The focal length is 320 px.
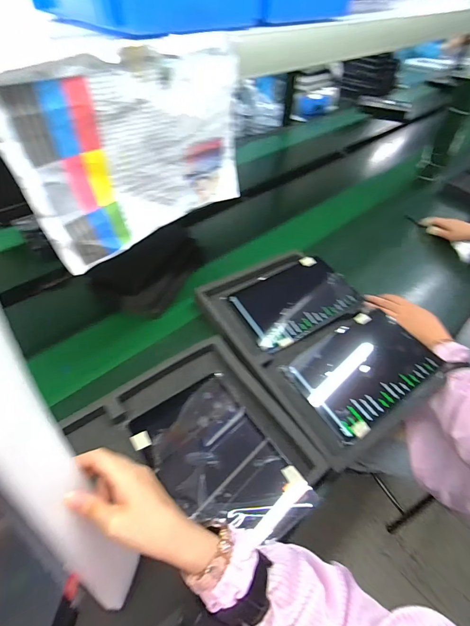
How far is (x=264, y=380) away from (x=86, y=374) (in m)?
0.329

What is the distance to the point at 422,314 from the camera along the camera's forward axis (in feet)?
2.124

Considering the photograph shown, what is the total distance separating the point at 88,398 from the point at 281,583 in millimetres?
409

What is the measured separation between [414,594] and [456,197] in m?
1.302

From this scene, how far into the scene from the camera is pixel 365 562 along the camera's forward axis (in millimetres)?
927

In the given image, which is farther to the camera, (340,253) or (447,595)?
(340,253)

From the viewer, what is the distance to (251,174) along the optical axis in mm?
1644

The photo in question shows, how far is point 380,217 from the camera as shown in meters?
1.195

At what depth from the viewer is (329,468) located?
0.454 meters

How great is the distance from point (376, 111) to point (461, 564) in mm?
2241

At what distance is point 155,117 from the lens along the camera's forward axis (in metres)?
0.378

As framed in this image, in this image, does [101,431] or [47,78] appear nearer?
[47,78]

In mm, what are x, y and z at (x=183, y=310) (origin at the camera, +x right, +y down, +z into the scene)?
(-112, -5, 701)

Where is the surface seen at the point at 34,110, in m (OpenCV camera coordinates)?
(-0.189, -0.191, 0.302)

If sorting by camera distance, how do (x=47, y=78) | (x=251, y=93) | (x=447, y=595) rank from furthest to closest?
(x=251, y=93), (x=447, y=595), (x=47, y=78)

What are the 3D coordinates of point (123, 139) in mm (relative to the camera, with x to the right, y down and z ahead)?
(-130, -202, 374)

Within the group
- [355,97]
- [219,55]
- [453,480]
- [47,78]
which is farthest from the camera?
[355,97]

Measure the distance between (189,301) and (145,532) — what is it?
0.487m

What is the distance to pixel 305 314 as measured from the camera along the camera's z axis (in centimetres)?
66.7

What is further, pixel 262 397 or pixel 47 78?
pixel 262 397

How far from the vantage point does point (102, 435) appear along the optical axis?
481 millimetres

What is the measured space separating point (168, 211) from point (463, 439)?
0.584 m

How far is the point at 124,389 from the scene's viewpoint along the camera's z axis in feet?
1.704
